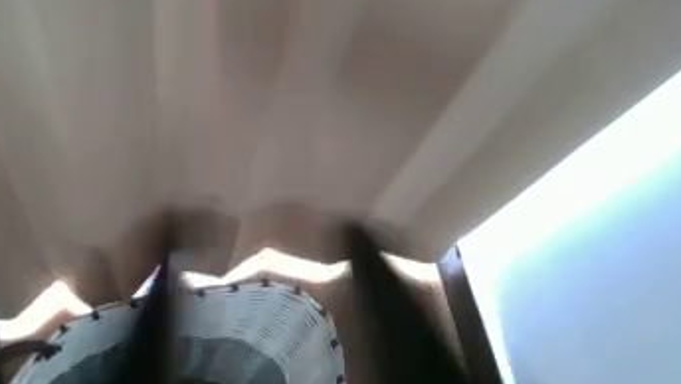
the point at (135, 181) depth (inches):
25.7
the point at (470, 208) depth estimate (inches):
39.5
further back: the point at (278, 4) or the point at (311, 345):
point at (311, 345)
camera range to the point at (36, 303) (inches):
37.7
